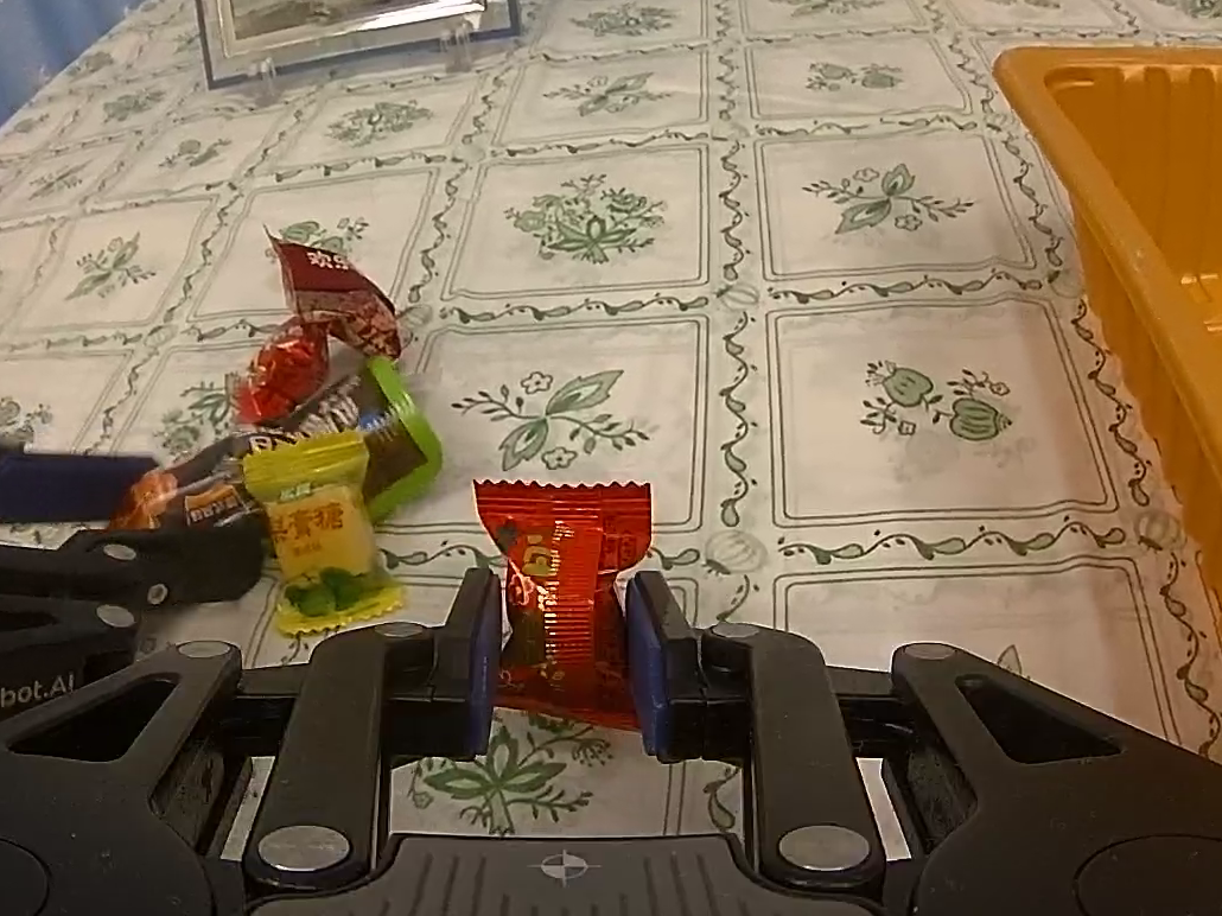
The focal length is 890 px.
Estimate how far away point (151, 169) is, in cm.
39.4
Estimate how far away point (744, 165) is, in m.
0.29
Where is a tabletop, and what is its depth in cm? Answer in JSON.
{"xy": [898, 224], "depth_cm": 25.8}
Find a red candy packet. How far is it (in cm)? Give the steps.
Pixel: (560, 586)
Edges: (559, 717), (563, 486)
Apparent size = √((563 − 559)² + (717 − 486)²) = 231 px
Physical size ≈ 3.8 cm
Depth = focal length × physical size ÷ apparent size = 890 × 3.8 ÷ 231 = 14.6 cm
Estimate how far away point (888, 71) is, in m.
0.32
